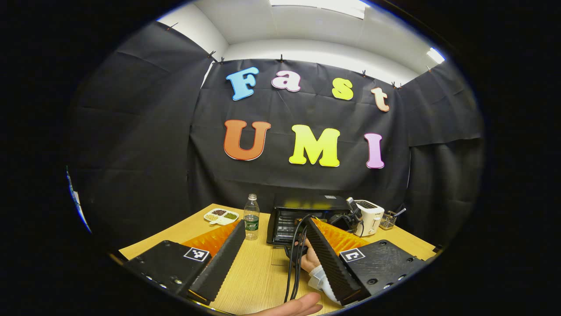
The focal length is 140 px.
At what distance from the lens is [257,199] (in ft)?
2.76

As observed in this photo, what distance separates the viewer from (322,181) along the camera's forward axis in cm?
85.0

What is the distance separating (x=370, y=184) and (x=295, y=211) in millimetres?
698

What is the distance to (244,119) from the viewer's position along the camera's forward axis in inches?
35.56

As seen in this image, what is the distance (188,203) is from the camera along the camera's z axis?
0.79 meters

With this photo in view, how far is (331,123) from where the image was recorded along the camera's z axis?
90.0 cm

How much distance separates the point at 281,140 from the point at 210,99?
0.65 m

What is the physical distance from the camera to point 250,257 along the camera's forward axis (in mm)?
346

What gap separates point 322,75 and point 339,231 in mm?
1225

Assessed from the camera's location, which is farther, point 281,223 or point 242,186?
point 242,186

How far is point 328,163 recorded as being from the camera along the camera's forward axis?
861 millimetres

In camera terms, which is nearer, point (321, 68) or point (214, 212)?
point (214, 212)

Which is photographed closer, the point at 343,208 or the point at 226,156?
the point at 343,208

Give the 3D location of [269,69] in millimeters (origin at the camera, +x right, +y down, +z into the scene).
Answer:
(-74, -857, 918)

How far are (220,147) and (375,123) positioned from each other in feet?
3.74

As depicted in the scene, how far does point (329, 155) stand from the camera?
0.86m

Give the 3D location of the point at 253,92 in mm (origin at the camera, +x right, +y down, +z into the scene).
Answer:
(-190, -578, 912)

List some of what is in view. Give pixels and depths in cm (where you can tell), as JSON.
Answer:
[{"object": "wire basket", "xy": [388, 220]}, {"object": "black electric oven", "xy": [303, 214]}, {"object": "white toaster", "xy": [369, 217], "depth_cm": 44.3}, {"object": "wooden table", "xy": [258, 272]}, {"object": "water bottle", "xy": [251, 217]}]
